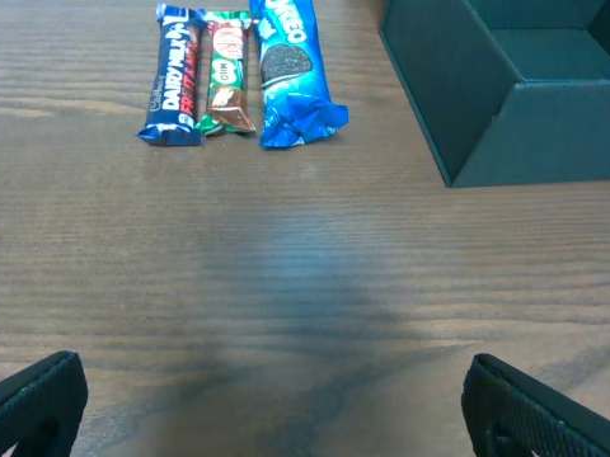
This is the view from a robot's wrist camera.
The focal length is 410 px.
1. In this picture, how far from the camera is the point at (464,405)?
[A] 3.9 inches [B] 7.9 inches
A
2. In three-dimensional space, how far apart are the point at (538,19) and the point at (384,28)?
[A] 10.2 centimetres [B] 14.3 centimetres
B
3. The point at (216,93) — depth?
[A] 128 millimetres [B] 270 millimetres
B
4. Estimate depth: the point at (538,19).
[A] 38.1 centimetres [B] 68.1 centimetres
A
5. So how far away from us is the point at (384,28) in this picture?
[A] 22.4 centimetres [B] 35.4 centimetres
B
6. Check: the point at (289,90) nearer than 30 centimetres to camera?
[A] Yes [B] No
A
